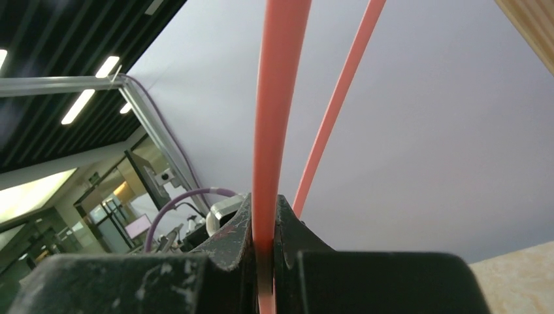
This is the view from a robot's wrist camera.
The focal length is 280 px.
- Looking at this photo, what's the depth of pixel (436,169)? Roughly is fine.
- ~64 centimeters
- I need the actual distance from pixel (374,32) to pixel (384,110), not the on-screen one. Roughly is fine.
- ~17 centimeters
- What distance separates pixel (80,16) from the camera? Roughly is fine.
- ~208 centimeters
